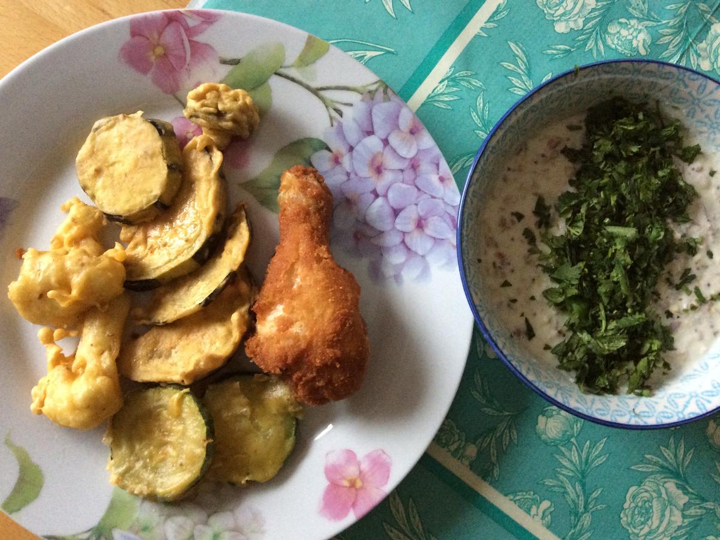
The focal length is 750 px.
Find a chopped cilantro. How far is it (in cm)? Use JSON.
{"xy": [616, 245], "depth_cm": 33.2}
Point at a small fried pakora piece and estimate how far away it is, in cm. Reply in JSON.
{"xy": [83, 371], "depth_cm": 33.8}
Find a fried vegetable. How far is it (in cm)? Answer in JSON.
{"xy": [180, 222], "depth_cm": 34.7}
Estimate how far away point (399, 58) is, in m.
0.370
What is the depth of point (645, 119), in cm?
34.0
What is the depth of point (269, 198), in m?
0.356
